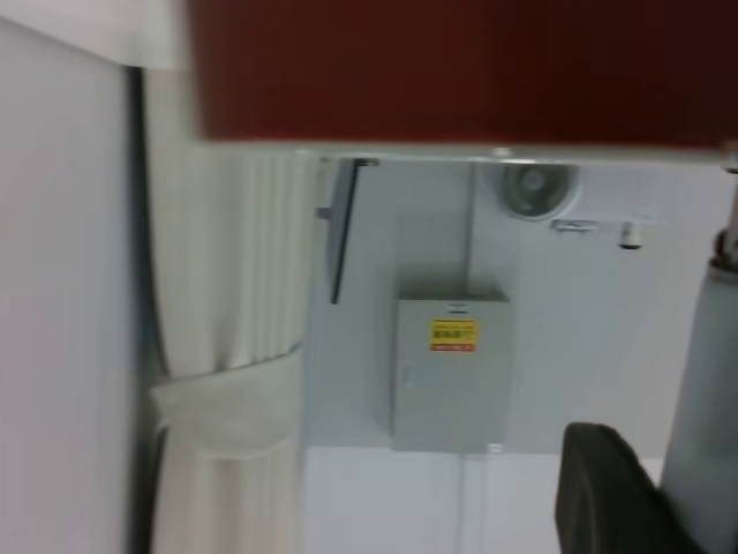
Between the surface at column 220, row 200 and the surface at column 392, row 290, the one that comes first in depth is the surface at column 220, row 200.
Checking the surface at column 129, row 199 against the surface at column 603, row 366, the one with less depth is the surface at column 129, row 199.
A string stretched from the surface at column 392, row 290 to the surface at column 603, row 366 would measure 3.2 ft.
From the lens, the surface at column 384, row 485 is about 10.3 ft away.
